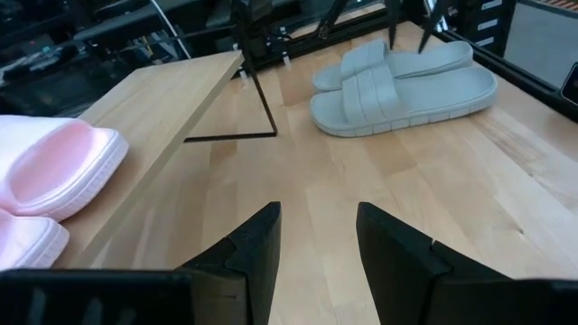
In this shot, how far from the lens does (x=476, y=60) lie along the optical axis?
49.3cm

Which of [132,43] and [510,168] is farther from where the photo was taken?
[132,43]

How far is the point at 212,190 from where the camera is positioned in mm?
428

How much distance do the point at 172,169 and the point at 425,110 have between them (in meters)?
0.404

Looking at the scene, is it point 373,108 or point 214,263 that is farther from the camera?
point 373,108

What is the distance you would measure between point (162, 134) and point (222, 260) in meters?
0.235

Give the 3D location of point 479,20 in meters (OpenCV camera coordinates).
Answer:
(0.439, -0.341, 0.678)

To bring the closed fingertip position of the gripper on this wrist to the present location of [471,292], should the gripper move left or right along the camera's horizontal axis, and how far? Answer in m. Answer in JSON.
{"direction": "right", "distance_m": 0.019}

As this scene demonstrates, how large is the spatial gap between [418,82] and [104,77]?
322.4 centimetres

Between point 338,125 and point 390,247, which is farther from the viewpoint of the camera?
point 338,125

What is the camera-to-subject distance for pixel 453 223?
0.291m

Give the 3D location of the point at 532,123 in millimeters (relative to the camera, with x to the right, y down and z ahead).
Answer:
(298, -53, 357)

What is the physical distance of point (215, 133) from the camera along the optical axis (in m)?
0.543

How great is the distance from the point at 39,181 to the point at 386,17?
2.349ft

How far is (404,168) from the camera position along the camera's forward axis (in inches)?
14.17

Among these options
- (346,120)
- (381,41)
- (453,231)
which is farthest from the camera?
(381,41)

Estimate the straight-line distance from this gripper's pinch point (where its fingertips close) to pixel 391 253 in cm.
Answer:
3.7

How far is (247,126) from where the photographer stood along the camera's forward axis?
0.530 m

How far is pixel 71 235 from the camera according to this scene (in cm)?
19.6

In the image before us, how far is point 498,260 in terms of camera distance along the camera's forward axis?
0.255m

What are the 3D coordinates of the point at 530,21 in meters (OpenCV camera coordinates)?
(1.721, -1.042, 2.085)

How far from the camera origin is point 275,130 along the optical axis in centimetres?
48.5

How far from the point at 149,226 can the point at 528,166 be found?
474 millimetres

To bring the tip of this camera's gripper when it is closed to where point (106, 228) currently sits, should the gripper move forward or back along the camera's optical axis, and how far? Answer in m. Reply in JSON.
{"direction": "forward", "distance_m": 0.090}

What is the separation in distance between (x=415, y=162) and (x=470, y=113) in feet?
0.394

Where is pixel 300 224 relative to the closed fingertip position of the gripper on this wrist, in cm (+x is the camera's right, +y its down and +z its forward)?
(0.0, 4.9, 23.2)

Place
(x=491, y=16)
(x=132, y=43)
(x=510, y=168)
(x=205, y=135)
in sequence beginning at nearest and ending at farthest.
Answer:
(x=510, y=168)
(x=205, y=135)
(x=491, y=16)
(x=132, y=43)
